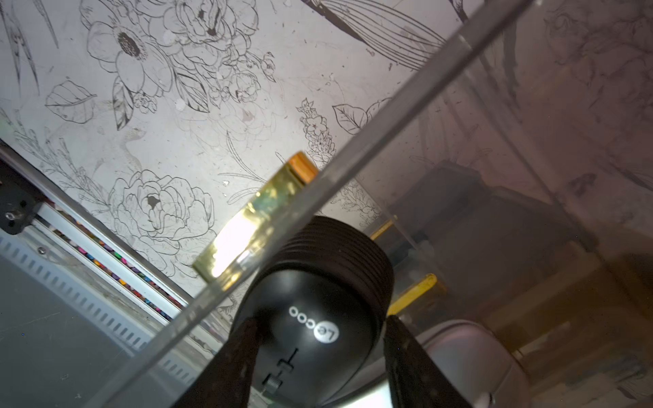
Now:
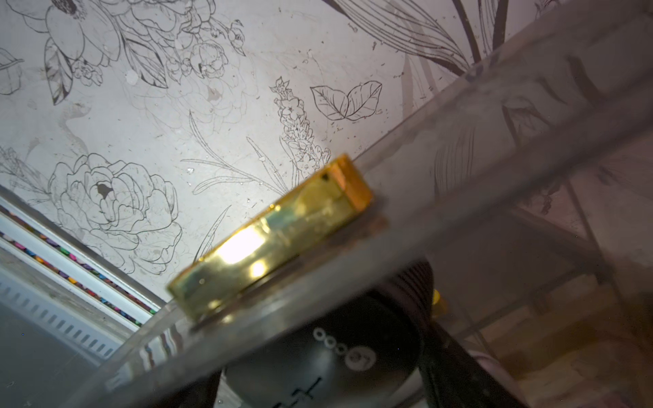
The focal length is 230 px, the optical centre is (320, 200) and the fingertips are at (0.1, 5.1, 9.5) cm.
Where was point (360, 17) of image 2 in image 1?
[377, 43]
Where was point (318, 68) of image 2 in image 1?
[339, 89]
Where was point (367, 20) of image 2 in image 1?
[383, 44]
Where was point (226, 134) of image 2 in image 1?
[258, 150]
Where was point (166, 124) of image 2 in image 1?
[207, 143]
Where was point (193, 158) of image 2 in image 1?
[229, 172]
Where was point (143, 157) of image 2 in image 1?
[186, 172]
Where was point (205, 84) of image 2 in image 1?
[241, 107]
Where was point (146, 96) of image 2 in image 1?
[191, 119]
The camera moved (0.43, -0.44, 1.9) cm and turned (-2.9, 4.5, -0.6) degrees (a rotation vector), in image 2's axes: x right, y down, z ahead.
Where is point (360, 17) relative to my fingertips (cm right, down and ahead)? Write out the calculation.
Same point in image 1: (377, 43)
Lens distortion: small
With the camera's turn undone = (377, 43) rotated by (2.9, -4.5, 0.6) degrees = (362, 29)
Parallax in y = 29 - 17 = 12 px
Pixels from centre = 29 - 200 = -171 px
Depth = (focal length * move down - pixels from centre * move ahead) / parallax = (230 * (-0.44) - (-171) * 1.9) / 12 = (-101.2 - (-324.9)) / 12 = 223.7 / 12 = 18.6 cm
Right of the camera: about 3.2 cm
Down from the camera: about -13.8 cm
Offset = (right, down, depth) - fingertips = (3.2, -13.8, 18.6) - (0.1, 5.1, 9.5) = (3.1, -18.9, 9.1) cm
Between the fingers? no
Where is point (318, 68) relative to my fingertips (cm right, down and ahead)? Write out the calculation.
Same point in image 1: (339, 89)
Lens distortion: small
With the camera's turn undone = (339, 89) rotated by (2.9, -4.5, 0.6) degrees = (322, 75)
Parallax in y = 75 - 68 = 7 px, too small to triangulate
Estimated depth: about 20.8 cm
Right of the camera: about -0.2 cm
Down from the camera: about -11.1 cm
Offset = (right, down, depth) - fingertips = (-0.2, -11.1, 20.8) - (0.1, 5.1, 9.5) = (-0.3, -16.2, 11.3) cm
Between the fingers? no
